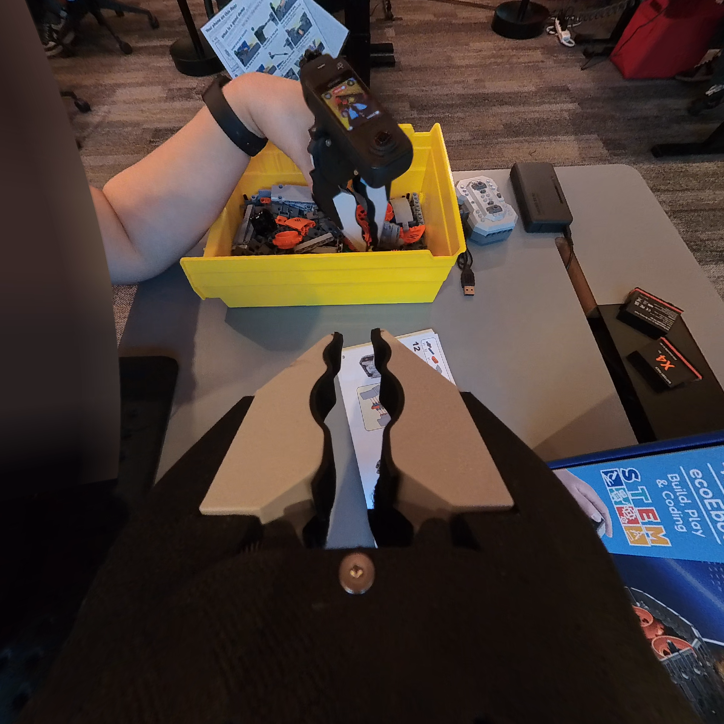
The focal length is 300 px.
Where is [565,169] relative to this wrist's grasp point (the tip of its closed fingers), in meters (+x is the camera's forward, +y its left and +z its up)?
(0.343, -0.333, 0.301)

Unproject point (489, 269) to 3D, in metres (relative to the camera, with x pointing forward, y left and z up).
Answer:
(0.412, -0.173, 0.125)

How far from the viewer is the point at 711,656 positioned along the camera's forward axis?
0.17 m

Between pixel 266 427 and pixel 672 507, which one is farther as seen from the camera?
pixel 672 507

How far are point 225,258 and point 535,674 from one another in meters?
0.33

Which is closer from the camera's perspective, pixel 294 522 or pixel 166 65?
pixel 294 522

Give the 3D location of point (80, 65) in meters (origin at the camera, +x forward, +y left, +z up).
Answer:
(2.062, 1.911, 2.010)

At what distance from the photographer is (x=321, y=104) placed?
0.806 feet

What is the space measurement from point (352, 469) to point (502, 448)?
251 millimetres

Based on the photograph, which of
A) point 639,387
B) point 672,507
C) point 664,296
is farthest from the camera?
point 664,296

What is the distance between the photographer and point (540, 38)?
7.037 ft

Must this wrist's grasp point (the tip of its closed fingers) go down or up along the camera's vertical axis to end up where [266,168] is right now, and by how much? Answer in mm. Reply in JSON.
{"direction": "up", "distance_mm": 252}

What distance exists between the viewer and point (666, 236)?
0.43 metres

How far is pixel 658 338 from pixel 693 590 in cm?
30.1

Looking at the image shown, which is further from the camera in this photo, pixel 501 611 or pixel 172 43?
pixel 172 43

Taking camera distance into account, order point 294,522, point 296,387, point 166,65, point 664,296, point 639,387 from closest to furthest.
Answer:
point 294,522 < point 296,387 < point 639,387 < point 664,296 < point 166,65

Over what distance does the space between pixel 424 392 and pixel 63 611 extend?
0.36m

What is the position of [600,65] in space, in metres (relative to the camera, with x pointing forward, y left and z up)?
(1.983, -1.560, 1.936)

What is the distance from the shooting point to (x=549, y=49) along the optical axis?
81.78 inches

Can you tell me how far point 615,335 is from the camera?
368 millimetres

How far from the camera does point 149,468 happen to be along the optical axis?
0.30 m

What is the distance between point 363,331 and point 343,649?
1.123 feet

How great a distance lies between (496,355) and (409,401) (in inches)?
11.99

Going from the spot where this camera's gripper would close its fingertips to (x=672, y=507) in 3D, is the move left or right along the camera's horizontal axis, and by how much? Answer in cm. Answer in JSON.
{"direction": "right", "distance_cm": 19.4}

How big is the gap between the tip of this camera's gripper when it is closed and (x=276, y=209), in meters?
0.36

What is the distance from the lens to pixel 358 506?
294 millimetres

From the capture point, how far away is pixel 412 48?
2121 millimetres
